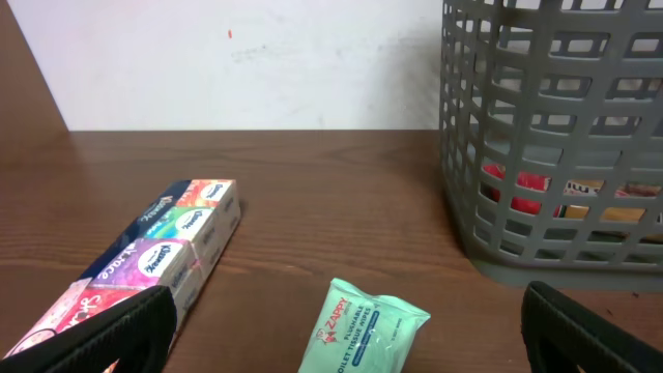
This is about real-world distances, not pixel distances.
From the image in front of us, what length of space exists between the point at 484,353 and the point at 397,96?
0.433 m

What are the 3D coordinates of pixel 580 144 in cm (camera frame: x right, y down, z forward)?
(15.1, -2.6, 20.4)

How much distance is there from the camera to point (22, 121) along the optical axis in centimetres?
58.5

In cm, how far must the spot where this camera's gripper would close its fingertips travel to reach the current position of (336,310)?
17.7

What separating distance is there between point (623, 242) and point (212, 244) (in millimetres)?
345

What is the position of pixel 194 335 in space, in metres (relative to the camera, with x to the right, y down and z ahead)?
(-0.114, 0.121, 0.272)

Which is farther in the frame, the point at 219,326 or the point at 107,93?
the point at 107,93

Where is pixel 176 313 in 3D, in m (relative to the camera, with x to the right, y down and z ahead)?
(-0.042, 0.034, 0.090)

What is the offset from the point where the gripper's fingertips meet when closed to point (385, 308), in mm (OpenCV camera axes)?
(41, 60, 165)

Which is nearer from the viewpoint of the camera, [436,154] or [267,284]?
[267,284]

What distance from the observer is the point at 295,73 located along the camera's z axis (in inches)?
22.56

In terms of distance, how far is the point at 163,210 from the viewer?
0.332m

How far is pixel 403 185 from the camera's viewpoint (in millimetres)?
454

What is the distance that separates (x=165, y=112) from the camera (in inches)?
24.81

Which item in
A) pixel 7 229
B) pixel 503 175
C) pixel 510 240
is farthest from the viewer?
pixel 7 229

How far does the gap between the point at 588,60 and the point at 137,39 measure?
2.080 ft

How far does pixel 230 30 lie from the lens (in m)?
0.544

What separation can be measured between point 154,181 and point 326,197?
0.836 ft

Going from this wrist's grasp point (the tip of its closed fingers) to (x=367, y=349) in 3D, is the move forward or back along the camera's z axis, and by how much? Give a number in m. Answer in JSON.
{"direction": "forward", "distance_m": 0.134}

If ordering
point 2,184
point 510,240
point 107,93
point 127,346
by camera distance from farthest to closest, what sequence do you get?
point 107,93 > point 2,184 > point 510,240 > point 127,346

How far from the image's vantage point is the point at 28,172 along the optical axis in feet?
1.708

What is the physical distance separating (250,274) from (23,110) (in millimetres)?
574

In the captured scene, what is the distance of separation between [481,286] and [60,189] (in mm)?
559

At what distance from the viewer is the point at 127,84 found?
0.606m

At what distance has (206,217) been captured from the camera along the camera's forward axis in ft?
1.045

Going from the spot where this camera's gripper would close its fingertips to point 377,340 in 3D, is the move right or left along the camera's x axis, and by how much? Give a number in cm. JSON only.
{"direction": "right", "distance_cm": 3.1}

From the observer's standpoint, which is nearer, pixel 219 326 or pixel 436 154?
pixel 219 326
